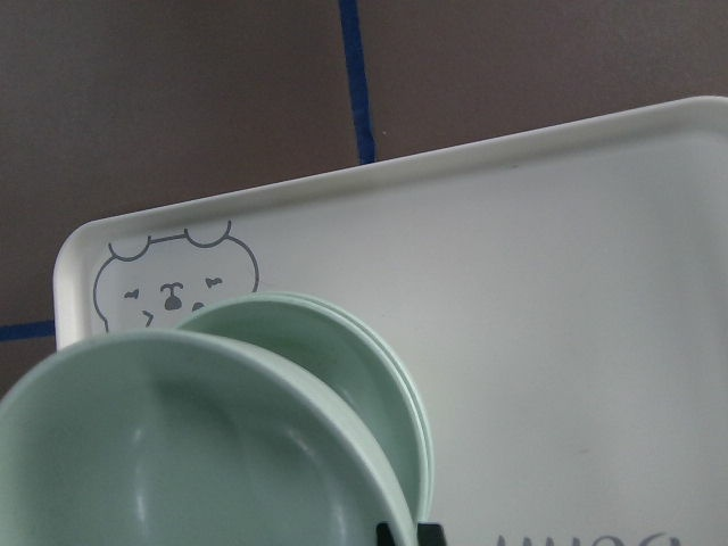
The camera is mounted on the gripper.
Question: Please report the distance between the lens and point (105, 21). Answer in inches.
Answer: 13.3 inches

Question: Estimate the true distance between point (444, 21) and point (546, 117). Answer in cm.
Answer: 7.4 centimetres

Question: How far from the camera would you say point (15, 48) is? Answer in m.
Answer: 0.359 metres

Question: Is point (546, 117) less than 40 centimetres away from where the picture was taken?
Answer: yep

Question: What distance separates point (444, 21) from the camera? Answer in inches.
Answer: 10.6 inches

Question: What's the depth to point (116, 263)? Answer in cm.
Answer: 31.9 centimetres

